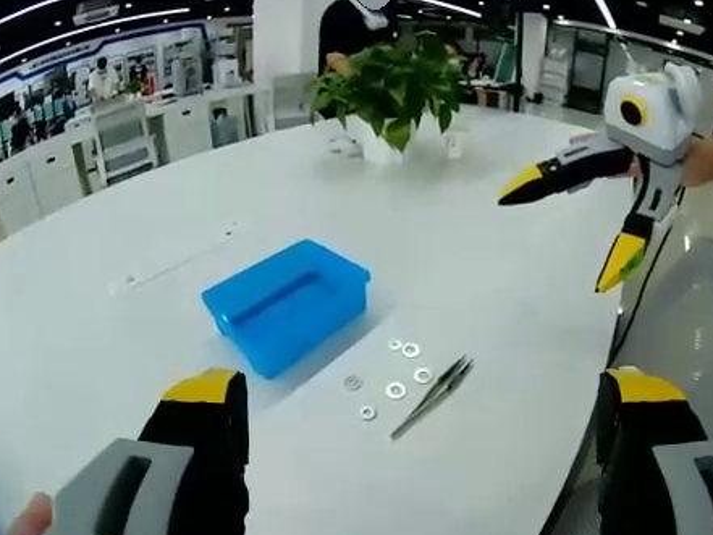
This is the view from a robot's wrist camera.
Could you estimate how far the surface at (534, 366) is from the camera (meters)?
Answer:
0.320 meters
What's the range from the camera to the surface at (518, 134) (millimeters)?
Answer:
1148 millimeters
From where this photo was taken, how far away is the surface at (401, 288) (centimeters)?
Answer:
44.6 centimeters
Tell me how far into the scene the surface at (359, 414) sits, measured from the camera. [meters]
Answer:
0.299 meters
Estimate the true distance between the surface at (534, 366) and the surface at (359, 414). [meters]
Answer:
0.189 meters
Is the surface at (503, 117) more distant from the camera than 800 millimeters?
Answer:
Yes
